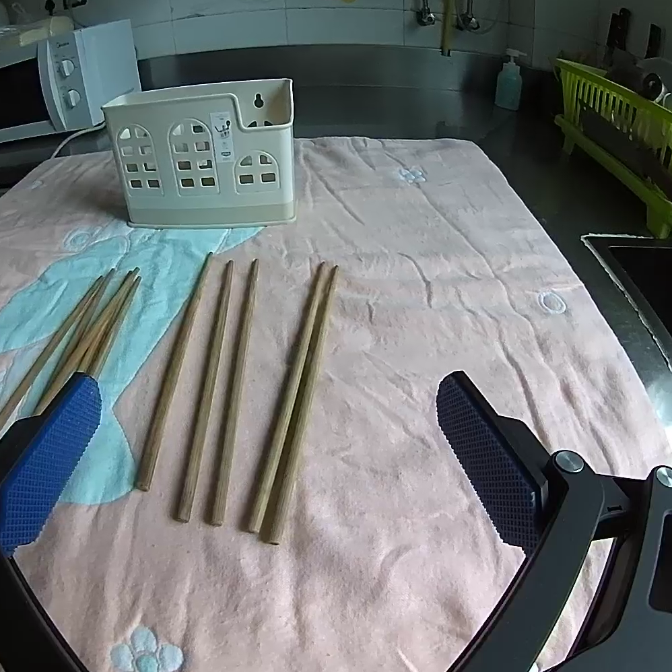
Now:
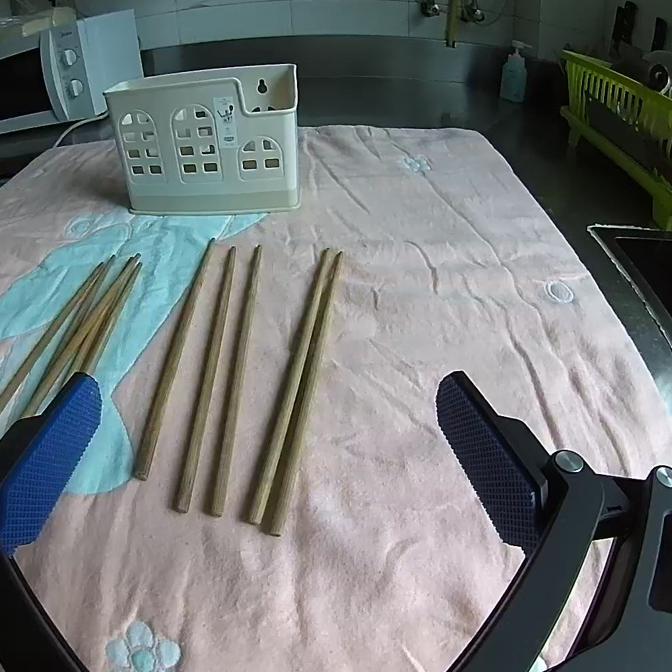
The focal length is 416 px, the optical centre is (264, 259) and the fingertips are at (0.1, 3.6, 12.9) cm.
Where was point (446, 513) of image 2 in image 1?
[438, 521]
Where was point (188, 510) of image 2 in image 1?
[189, 519]
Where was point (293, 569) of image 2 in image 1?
[291, 576]
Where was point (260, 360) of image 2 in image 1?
[258, 372]
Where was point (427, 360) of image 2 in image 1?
[421, 372]
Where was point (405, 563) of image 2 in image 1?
[398, 569]
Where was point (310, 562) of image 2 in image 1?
[307, 569]
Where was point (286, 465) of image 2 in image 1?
[284, 475]
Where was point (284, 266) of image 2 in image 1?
[280, 280]
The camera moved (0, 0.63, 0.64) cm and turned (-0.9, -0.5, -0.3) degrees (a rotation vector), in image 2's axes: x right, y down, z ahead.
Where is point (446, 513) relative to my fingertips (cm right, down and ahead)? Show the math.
Same point in image 1: (438, 521)
Lens distortion: too large to triangulate
Depth ≈ 17.3 cm
Right of the camera ≈ 9.5 cm
Down from the camera ≈ 13.3 cm
Offset = (right, down, depth) - fingertips = (9.5, 13.3, 17.3) - (0.1, 3.6, 12.9) = (9.4, 9.7, 4.4) cm
Is that point where the fingertips would close? no
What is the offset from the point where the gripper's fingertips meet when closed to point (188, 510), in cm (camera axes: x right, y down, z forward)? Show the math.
Same point in image 1: (189, 519)
Lens distortion: too large to triangulate
Depth ≈ 19.1 cm
Right of the camera ≈ -4.1 cm
Down from the camera ≈ 13.4 cm
Offset = (right, down, depth) - fingertips = (-4.1, 13.4, 19.1) - (0.1, 3.6, 12.9) = (-4.2, 9.8, 6.2) cm
Is that point where the fingertips would close? no
